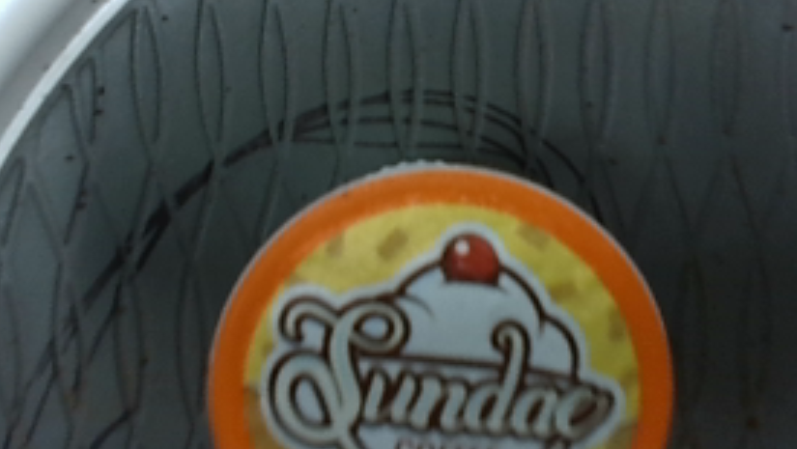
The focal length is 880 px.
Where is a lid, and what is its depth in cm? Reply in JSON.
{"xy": [439, 322], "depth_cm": 9.5}
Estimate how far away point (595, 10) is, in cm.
13.6
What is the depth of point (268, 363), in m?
0.096
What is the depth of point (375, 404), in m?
0.096
